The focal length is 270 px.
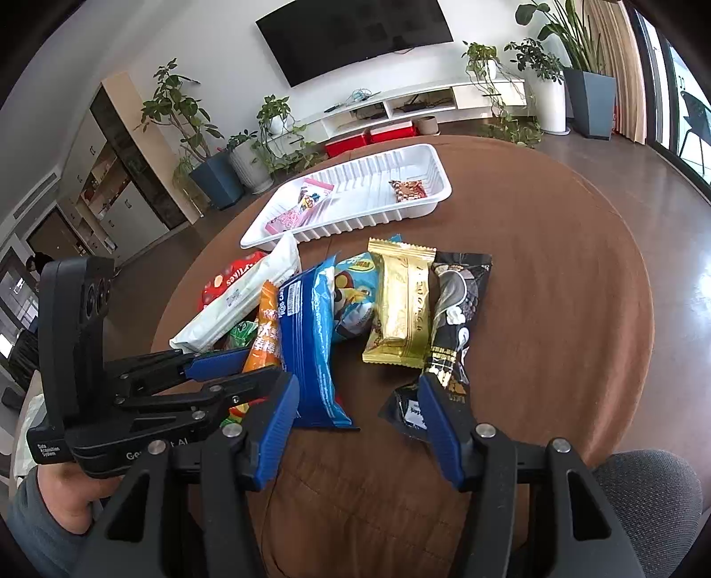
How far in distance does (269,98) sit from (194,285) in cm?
233.0

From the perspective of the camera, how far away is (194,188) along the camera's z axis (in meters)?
2.532

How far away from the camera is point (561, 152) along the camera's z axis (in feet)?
3.809

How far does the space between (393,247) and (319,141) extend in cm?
221.6

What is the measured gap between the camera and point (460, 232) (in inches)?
9.50

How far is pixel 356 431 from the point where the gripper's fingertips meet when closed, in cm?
6.4

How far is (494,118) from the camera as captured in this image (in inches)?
57.25

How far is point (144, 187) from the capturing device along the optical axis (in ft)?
7.990

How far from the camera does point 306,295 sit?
0.599 feet

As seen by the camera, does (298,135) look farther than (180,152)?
No

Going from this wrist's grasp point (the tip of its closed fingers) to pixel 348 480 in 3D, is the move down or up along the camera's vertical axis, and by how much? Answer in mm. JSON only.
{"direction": "down", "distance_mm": 76}

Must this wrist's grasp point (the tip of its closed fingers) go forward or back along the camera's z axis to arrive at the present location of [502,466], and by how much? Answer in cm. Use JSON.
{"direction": "back", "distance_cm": 7.4}

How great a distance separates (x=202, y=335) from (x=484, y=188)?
34.9cm

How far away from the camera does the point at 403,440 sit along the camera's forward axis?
0.518 ft

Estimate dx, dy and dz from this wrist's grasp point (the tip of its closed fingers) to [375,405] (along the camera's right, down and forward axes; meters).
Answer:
(0.011, 0.030, 0.050)

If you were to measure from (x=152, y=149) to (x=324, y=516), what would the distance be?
3651 mm

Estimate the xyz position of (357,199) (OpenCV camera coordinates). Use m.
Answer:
(0.001, -0.155, 0.368)

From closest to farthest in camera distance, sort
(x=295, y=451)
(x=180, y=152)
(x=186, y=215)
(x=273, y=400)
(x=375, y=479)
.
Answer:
1. (x=273, y=400)
2. (x=375, y=479)
3. (x=295, y=451)
4. (x=180, y=152)
5. (x=186, y=215)

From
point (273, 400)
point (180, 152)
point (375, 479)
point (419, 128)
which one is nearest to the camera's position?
point (273, 400)

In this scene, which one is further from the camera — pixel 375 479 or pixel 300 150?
pixel 300 150

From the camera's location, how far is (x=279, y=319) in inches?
7.45

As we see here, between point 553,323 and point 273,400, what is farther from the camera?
point 553,323

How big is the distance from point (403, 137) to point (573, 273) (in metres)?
2.169

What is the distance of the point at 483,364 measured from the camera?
0.165 metres

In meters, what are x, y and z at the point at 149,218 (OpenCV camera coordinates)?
(-2.859, -1.235, 2.805)

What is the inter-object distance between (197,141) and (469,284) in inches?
116.85

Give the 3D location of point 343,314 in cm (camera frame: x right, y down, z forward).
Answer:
(-1.0, 0.4, 19.7)
